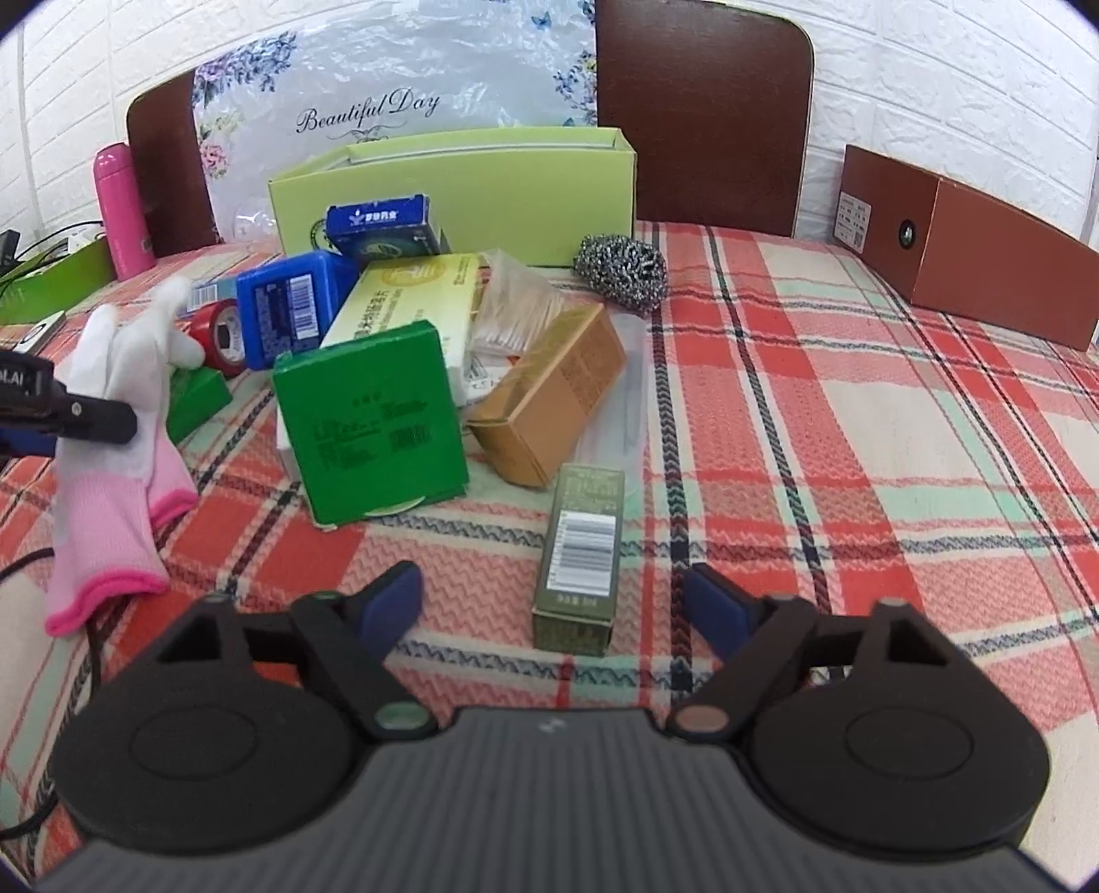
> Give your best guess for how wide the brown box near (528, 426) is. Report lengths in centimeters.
3.7 centimeters or so.
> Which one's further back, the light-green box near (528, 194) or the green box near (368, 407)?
The light-green box is farther.
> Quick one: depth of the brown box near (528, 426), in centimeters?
Approximately 18.3 centimeters.
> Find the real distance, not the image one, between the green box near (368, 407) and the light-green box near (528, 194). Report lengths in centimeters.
About 22.6 centimeters.
